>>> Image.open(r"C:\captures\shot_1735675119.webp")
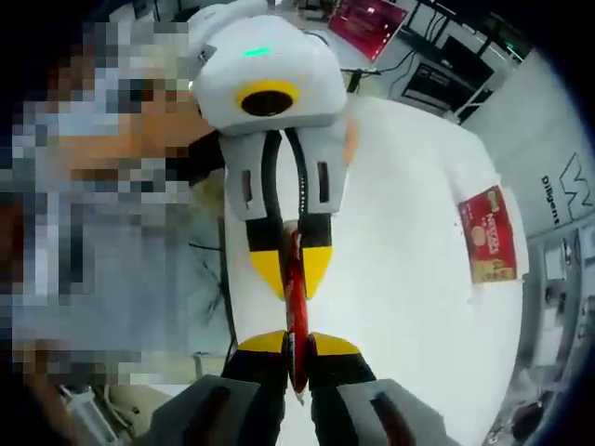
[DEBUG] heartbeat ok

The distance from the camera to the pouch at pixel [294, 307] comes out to twelve centimetres.
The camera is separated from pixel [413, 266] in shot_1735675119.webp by thirty-nine centimetres.
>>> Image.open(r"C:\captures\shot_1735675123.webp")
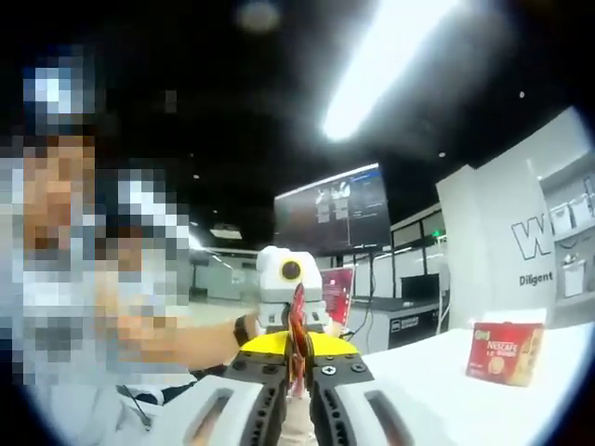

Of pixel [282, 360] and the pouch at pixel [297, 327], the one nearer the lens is pixel [282, 360].
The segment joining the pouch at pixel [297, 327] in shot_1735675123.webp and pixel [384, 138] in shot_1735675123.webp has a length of two hundred thirty centimetres.
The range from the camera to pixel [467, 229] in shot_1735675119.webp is forty-two centimetres.
